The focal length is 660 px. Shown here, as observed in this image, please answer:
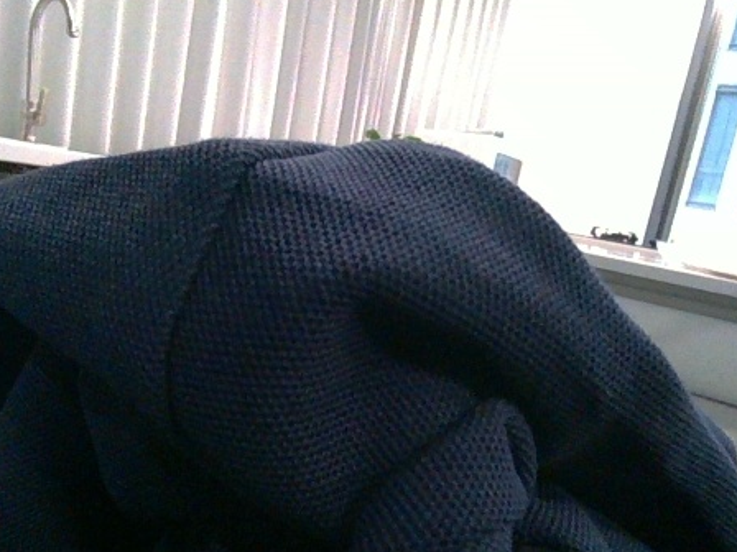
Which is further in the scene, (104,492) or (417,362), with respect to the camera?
(104,492)

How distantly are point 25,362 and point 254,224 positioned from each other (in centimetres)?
6.0

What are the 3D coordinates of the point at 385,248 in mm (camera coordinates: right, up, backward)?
(2, 3, -69)

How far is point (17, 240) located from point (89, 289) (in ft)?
0.045

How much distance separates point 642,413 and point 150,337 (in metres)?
0.060

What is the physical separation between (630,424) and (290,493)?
4.4 cm

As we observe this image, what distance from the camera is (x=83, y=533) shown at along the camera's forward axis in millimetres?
96

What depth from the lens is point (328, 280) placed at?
0.217 feet

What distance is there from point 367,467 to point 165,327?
2.6 cm

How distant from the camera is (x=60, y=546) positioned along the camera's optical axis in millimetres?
94

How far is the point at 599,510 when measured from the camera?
9.1 cm

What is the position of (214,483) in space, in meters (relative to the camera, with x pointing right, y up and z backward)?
(-0.019, -0.026, -0.079)

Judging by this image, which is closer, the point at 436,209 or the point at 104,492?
the point at 436,209

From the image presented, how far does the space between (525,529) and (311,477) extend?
0.027m

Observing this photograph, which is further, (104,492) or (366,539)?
(104,492)

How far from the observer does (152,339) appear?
0.065 metres

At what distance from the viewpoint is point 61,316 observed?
0.232 feet

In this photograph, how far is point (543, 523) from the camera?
0.077 meters

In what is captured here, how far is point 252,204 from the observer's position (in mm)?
68

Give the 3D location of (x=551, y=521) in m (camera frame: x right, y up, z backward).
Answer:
(0.022, -0.030, -0.078)

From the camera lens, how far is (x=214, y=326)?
6.5cm
